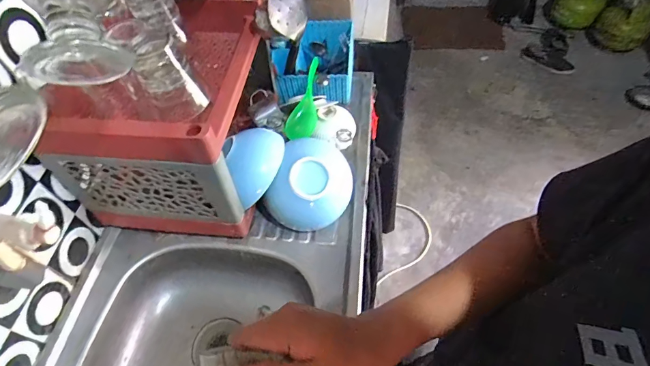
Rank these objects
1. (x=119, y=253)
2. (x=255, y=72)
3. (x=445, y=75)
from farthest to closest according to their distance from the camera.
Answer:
(x=445, y=75), (x=255, y=72), (x=119, y=253)

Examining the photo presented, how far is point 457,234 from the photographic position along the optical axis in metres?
1.662

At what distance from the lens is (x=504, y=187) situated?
179.8 centimetres

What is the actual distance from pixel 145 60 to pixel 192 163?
145 millimetres

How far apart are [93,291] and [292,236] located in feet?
1.237

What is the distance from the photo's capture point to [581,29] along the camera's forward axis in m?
2.238

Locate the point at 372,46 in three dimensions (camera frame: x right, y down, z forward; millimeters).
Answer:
(114, -329, 936)

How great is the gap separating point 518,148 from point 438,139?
1.275 ft

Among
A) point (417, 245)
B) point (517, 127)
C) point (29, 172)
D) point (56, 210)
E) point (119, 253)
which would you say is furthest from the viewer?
point (517, 127)

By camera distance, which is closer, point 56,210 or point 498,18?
point 56,210

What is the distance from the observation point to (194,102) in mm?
568

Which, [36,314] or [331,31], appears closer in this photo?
[36,314]

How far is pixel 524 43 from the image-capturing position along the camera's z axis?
230.6 centimetres

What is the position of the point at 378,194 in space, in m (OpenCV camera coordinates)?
(0.123, 0.027, 0.903)

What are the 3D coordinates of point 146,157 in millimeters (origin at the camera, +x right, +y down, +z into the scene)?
(-250, -35, 532)

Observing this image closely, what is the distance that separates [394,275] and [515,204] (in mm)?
652

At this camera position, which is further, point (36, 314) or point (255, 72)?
point (255, 72)

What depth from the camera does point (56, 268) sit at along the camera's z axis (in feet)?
2.110

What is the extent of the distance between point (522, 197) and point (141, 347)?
1627 millimetres

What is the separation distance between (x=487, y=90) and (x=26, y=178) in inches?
86.27

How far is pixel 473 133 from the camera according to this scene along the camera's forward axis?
1.994 meters

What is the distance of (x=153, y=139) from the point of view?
49.5 centimetres

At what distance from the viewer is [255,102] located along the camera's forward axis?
2.591 feet
